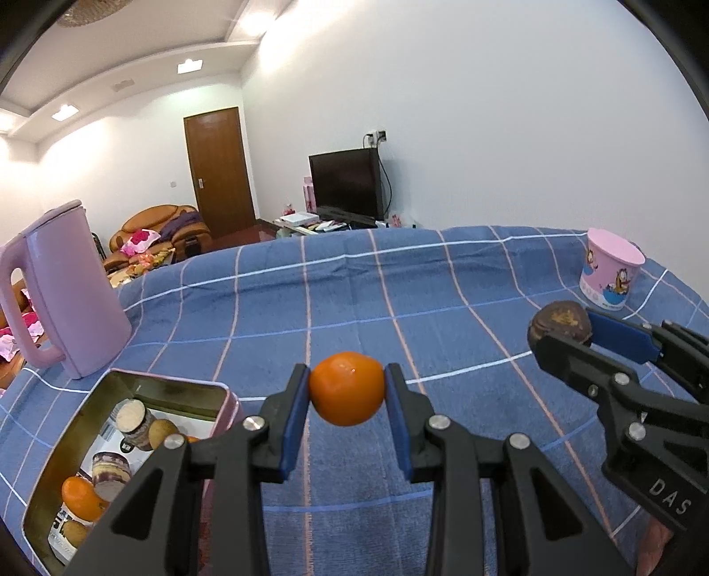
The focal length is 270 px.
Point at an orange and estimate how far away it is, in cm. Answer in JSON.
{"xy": [345, 384], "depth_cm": 10.4}
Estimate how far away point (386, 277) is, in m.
0.31
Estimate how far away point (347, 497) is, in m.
0.13
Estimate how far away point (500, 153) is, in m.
0.87
